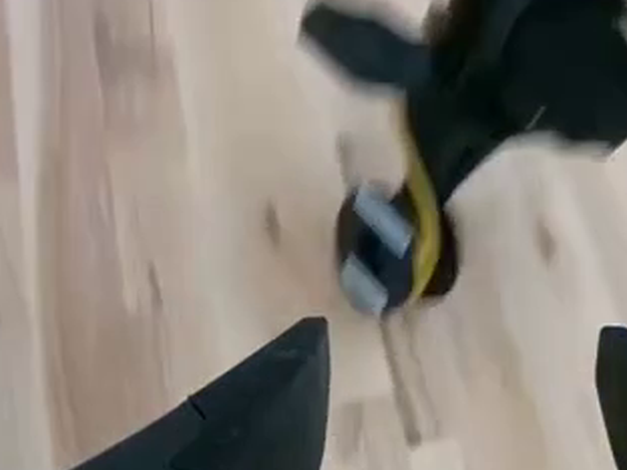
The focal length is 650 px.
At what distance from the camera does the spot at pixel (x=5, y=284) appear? 34 centimeters
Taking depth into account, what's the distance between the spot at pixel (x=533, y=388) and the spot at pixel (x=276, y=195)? 20 centimeters
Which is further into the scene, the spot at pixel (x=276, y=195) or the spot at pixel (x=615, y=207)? the spot at pixel (x=615, y=207)
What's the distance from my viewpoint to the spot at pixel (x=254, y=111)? 42 centimeters
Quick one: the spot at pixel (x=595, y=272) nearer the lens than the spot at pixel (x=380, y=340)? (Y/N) N
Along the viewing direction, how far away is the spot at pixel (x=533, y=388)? 39 centimeters
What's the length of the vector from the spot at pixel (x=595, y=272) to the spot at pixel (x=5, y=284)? 36 centimeters
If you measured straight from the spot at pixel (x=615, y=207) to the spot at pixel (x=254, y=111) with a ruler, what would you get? 27 centimeters
